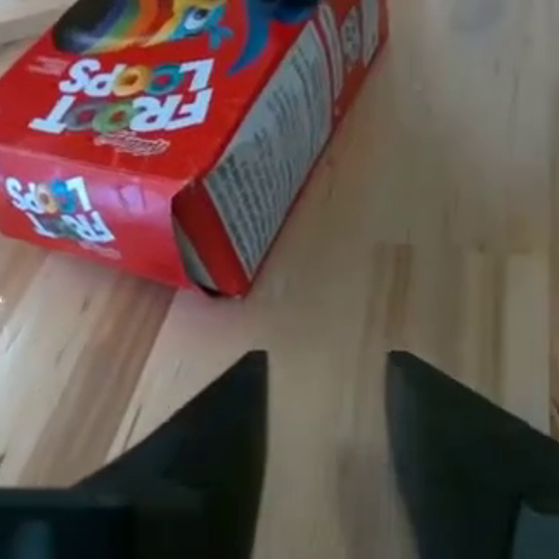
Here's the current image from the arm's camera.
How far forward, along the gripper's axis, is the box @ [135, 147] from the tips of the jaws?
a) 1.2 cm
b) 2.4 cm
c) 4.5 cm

b

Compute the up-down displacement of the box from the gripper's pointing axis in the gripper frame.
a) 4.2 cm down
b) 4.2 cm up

b

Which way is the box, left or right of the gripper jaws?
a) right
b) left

b

